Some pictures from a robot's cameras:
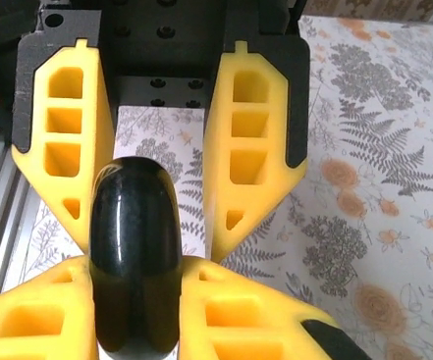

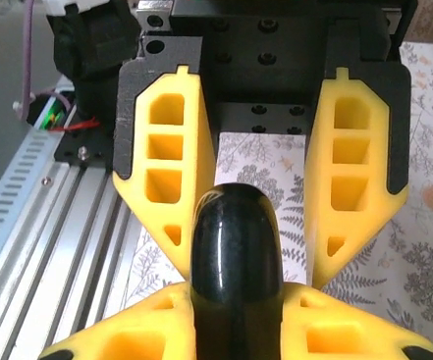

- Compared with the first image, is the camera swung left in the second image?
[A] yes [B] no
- [A] yes
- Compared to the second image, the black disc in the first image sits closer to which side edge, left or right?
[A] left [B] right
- [A] left
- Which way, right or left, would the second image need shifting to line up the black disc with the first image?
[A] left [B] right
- [A] left
